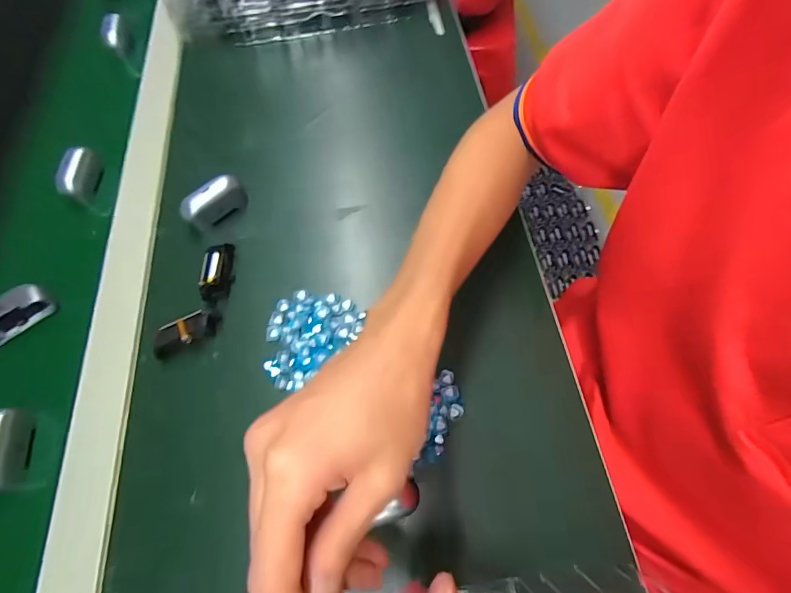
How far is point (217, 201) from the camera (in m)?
0.374
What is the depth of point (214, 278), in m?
0.346
